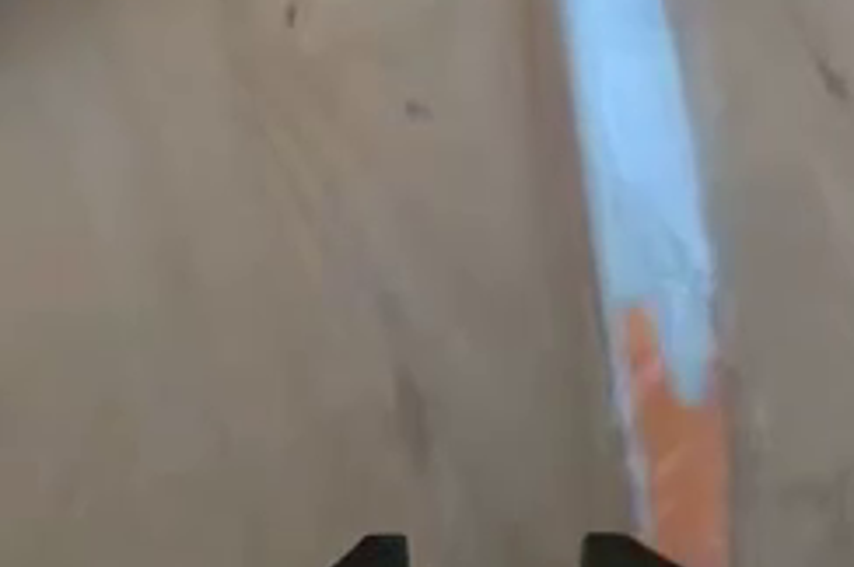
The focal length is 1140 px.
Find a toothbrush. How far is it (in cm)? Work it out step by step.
Location: (624, 50)
Edges: (587, 185), (698, 170)
Apparent size = sqrt((698 - 587)**2 + (185 - 170)**2) = 112 px
True size ~ 1.3 cm
Distance = focal length * true size / apparent size = 1140 * 1.3 / 112 = 13.2 cm
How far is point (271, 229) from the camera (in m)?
0.138
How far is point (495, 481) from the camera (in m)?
0.135
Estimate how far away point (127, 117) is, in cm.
14.0
